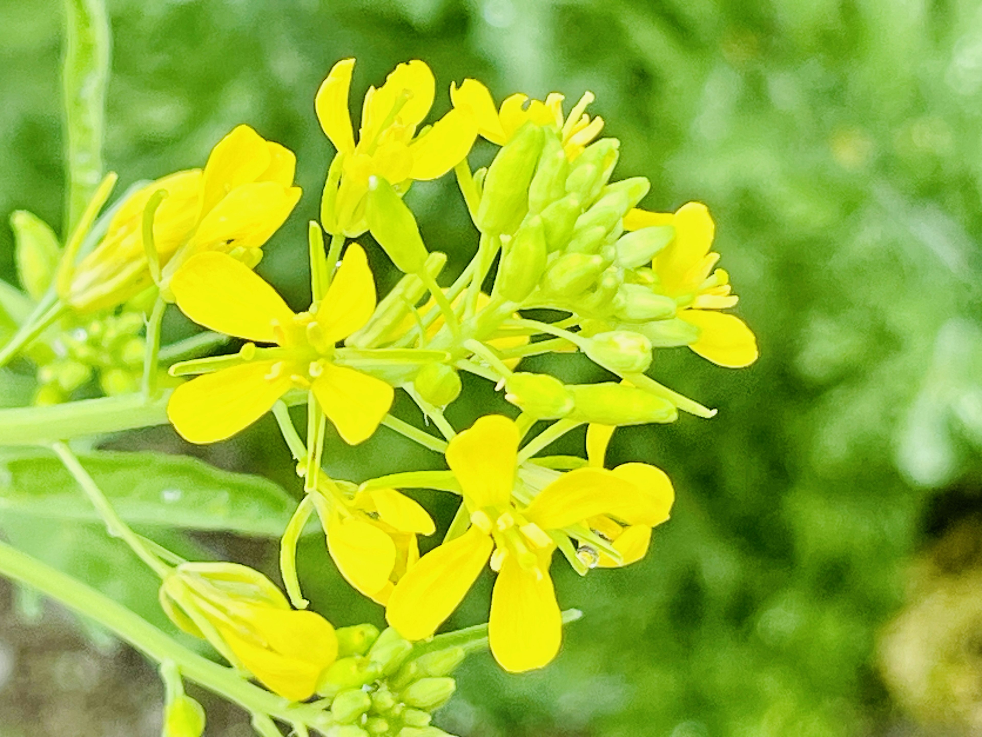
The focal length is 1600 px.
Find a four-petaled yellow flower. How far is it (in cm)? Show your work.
Pixel: (517, 540)
Edge pixels: (410, 639), (643, 464)
Apparent size = √((643 − 410)² + (639 − 464)²) = 291 px
True size ≈ 1.6 cm
Distance = focal length × true size ÷ apparent size = 1600 × 1.6 ÷ 291 = 8.8 cm
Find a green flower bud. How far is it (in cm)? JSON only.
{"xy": [620, 405], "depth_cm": 9.1}
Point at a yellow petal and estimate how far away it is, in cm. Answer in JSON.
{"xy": [592, 499], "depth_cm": 9.0}
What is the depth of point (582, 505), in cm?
9.1
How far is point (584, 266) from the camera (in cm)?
9.2
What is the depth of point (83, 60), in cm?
12.2
